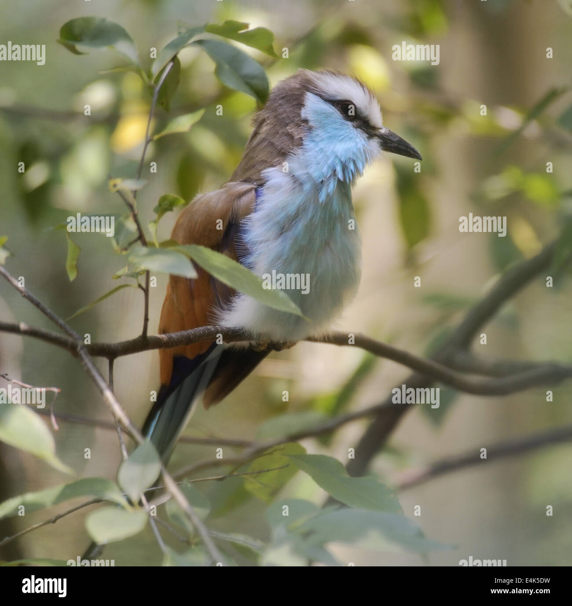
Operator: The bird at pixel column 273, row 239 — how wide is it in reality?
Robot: 9.5 centimeters
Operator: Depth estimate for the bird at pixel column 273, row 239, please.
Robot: 48.1 centimeters
